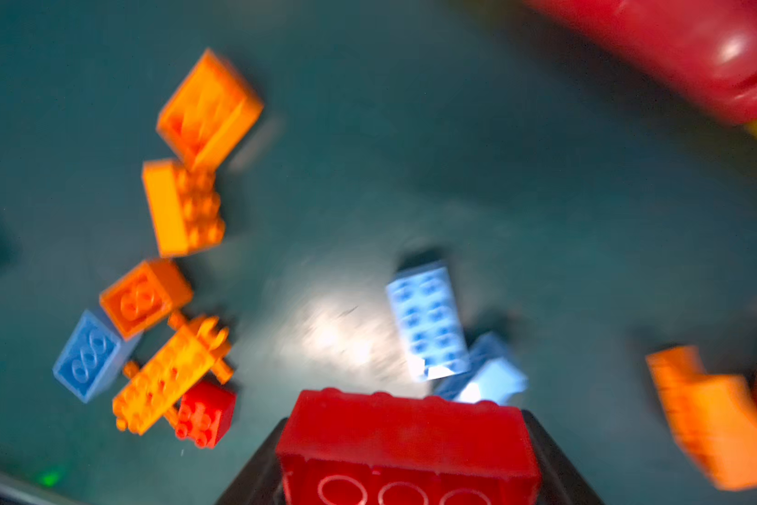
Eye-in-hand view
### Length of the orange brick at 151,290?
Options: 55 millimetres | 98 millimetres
55 millimetres

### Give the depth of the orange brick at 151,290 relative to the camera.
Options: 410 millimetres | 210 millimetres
210 millimetres

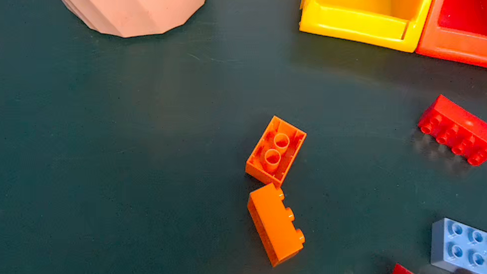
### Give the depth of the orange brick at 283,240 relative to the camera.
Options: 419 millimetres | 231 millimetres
231 millimetres

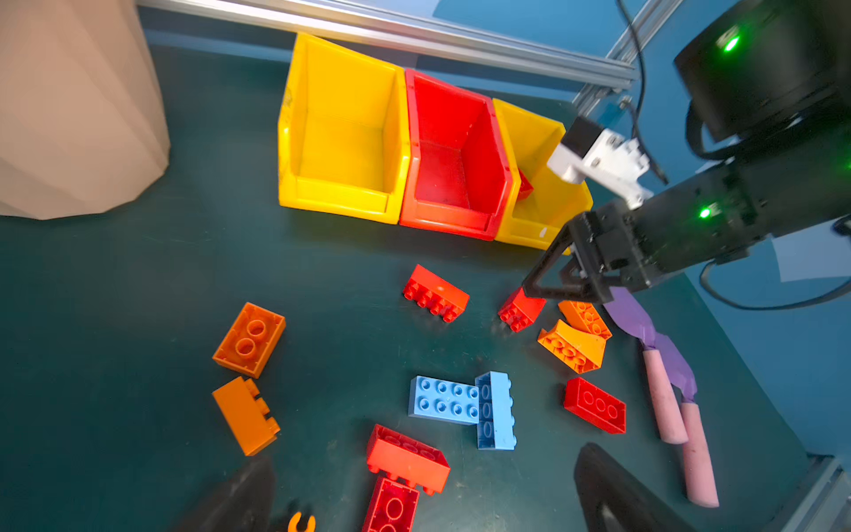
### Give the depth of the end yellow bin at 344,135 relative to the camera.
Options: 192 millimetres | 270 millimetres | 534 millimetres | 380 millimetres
380 millimetres

